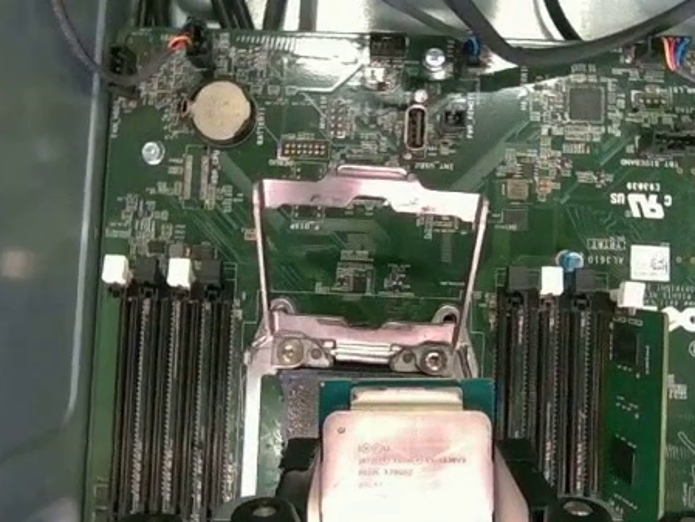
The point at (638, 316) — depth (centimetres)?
roughly 17.7 centimetres
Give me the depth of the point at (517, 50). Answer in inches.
roughly 7.4 inches
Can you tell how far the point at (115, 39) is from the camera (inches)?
roughly 8.2 inches
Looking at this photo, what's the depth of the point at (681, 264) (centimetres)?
roughly 19.9 centimetres
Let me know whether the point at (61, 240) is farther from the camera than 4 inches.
yes
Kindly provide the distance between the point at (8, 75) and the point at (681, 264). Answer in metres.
roughly 0.209 metres
